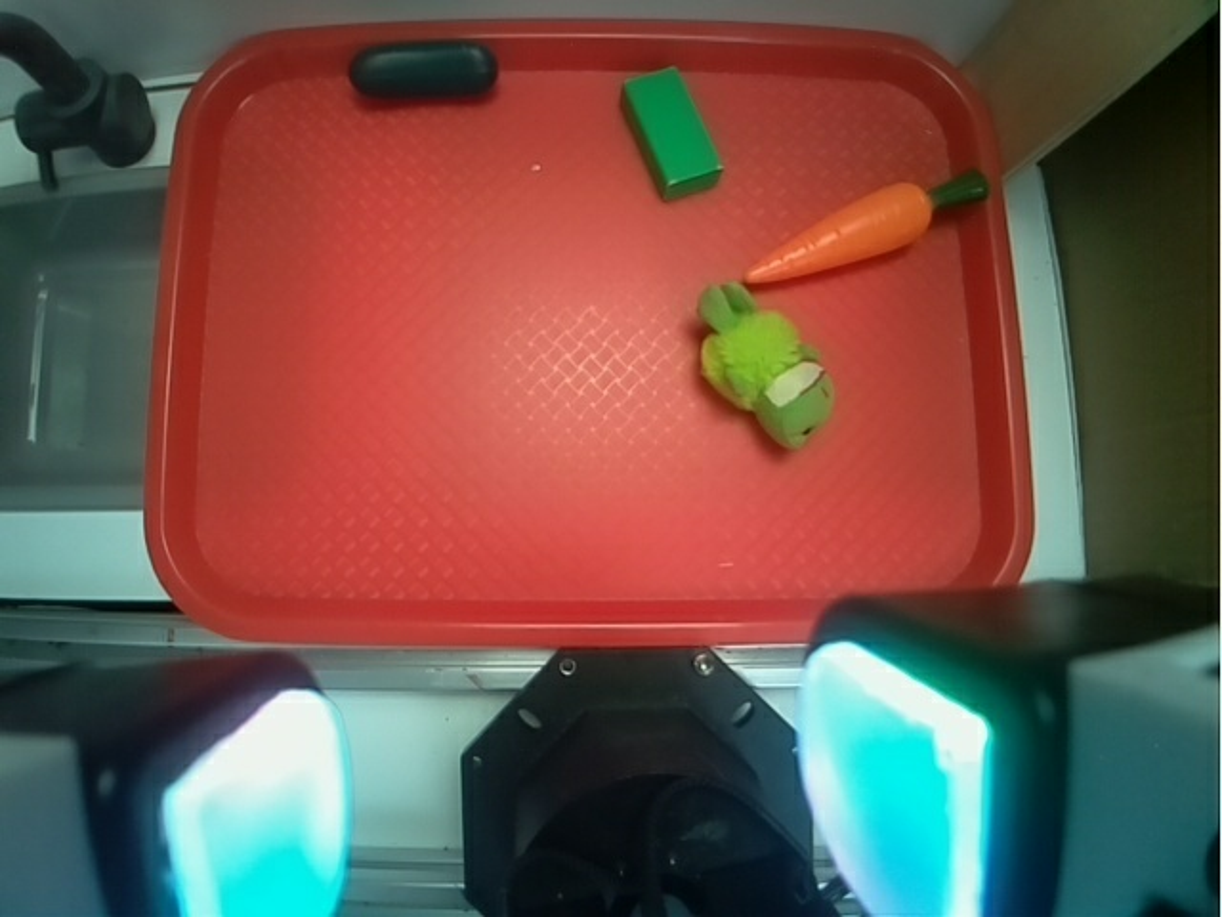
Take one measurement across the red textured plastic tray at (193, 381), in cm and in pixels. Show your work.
Actual size ≈ 41.4 cm
Edge pixels: (157, 334), (1016, 334)
Size in pixels = 1016 − 157 = 859 px
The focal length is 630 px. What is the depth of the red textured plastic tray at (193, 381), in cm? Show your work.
Distance from the camera = focal length × actual size / size in pixels = 630 × 41.4 / 859 = 30.4 cm
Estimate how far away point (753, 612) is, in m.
0.288
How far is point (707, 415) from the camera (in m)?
0.302
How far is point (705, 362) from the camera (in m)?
0.284
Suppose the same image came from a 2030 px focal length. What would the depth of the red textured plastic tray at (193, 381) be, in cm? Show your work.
Distance from the camera = focal length × actual size / size in pixels = 2030 × 41.4 / 859 = 97.8 cm
